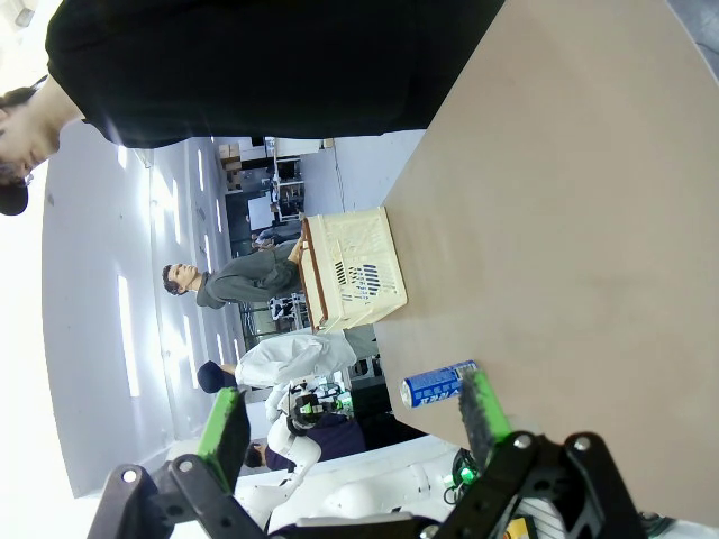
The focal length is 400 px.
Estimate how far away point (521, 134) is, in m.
0.43
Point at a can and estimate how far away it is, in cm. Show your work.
Location: (440, 386)
Endpoints: (435, 370), (444, 399)
Span in pixels = sqrt((444 - 435)**2 + (399 - 370)**2) = 30 px
Real span ~ 5.1 cm
Distance = focal length * real span / span in pixels = 400 * 5.1 / 30 = 68.0 cm
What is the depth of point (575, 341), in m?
0.40
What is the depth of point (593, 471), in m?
0.08
